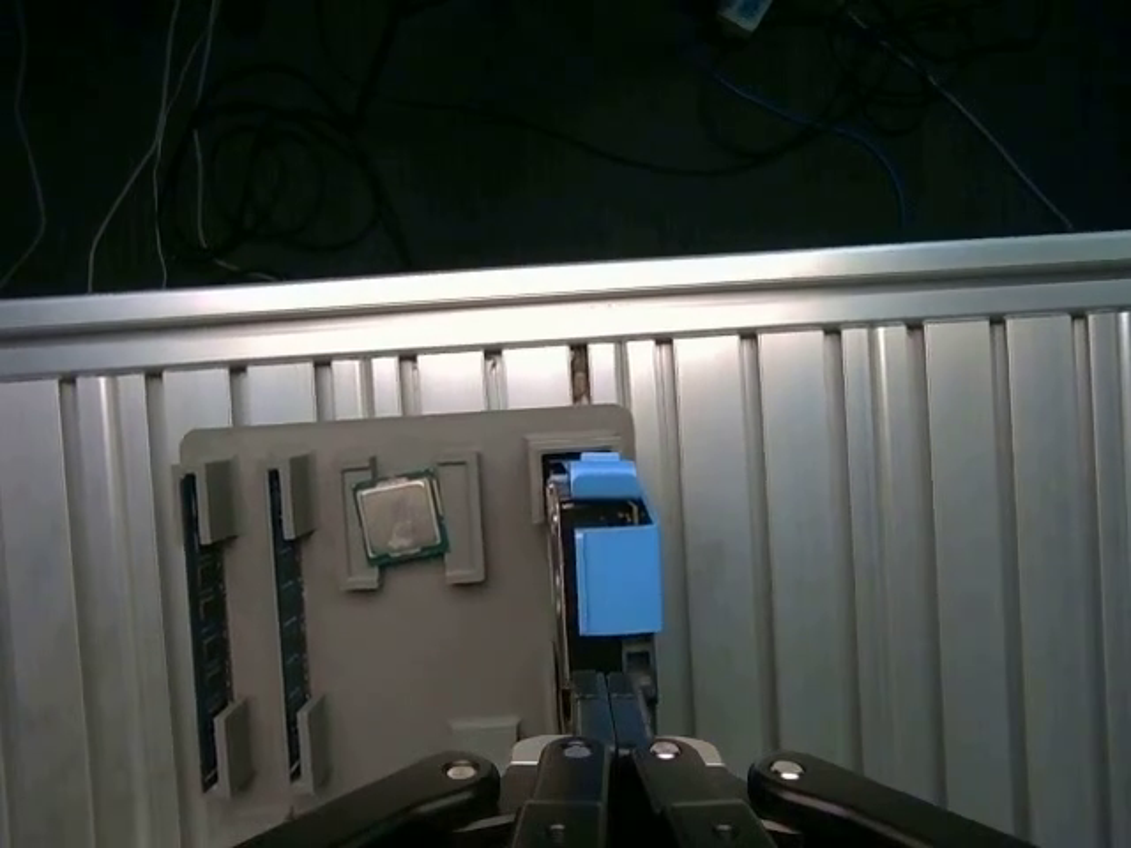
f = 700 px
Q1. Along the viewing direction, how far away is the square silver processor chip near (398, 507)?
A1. about 12.1 in

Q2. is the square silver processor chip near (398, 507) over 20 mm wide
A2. yes

